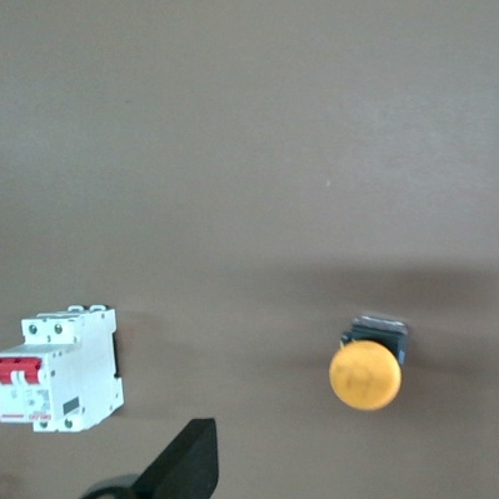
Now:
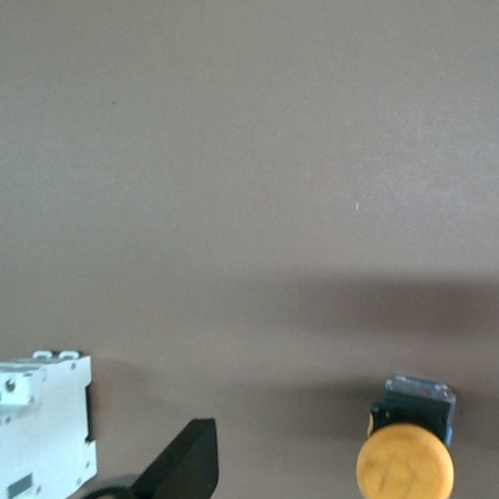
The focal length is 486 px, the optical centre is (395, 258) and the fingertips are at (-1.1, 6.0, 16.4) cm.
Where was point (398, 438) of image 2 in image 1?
[359, 349]
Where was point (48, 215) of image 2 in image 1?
[75, 194]
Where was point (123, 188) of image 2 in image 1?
[136, 171]
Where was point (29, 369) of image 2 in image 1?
[70, 317]
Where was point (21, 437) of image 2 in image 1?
[70, 367]
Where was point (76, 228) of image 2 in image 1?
[99, 204]
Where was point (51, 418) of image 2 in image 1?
[90, 355]
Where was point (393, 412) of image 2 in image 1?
[358, 338]
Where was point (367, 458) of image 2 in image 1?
[337, 365]
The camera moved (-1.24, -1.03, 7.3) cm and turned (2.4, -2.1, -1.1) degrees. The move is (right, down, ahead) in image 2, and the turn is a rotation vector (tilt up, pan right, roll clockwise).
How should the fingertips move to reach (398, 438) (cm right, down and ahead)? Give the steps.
Match in image 1: (359, 349)
Lens distortion: small
With the camera's turn undone = (359, 349) rotated by (-2.4, 2.1, 1.1) degrees = (375, 369)
Disparity in y = 369 − 438 = -69 px
Pixels from centre = 369 − 258 = 111 px
Depth = (focal length × move down − pixels from centre × move ahead) / disparity = (486 × (-1.03) − 111 × 7.3) / (-69) = (-500.58 − 810.3) / (-69) = -1310.88 / (-69) = 19.0 cm
Right of the camera = (x − centre x) × depth / focal length = (398 − 395) × 19.0 / 486 = 0.1 cm
Down from the camera = (y − centre y) × depth / focal length = (438 − 258) × 19.0 / 486 = 7.0 cm
From the fingertips = (right, down, depth) − fingertips = (0.1, 7.0, 19.0) − (-1.1, 6.0, 16.4) = (1.2, 1.0, 2.6) cm
Would closing now pinch that exact spot? no
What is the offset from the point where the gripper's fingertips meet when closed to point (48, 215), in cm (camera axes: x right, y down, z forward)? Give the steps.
Match in image 1: (75, 194)
Lens distortion: small
With the camera's turn undone = (75, 194) rotated by (-2.4, 2.1, 1.1) degrees = (102, 210)
Disparity in x = 102 − 48 = 54 px
Pixels from centre = 102 − 395 = -293 px
Depth = (focal length × move right − pixels from centre × move ahead) / disparity = (486 × (-1.24) − (-293) × 7.3) / 54 = (-602.64 − (-2138.9)) / 54 = 1536.26 / 54 = 28.4 cm
Right of the camera ≈ -20.6 cm
Down from the camera ≈ -2.5 cm
From the fingertips = (right, down, depth) − fingertips = (-20.6, -2.5, 28.4) − (-1.1, 6.0, 16.4) = (-19.5, -8.5, 12.0) cm
Would closing now pinch that exact spot? no
